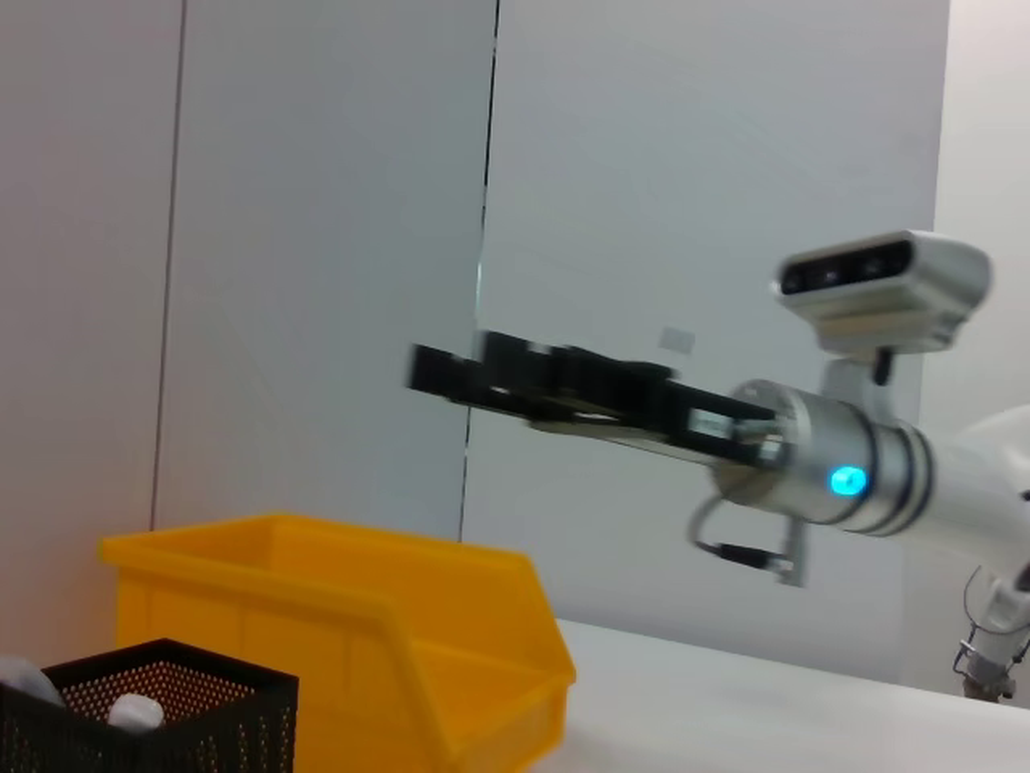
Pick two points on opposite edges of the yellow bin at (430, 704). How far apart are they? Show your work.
Real size ≈ 23.5 cm
Edges: (119, 644), (564, 644)
Size in the image = 564 − 119 = 445 px
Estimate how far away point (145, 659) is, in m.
0.381
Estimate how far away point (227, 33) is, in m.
0.621
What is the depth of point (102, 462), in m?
0.557
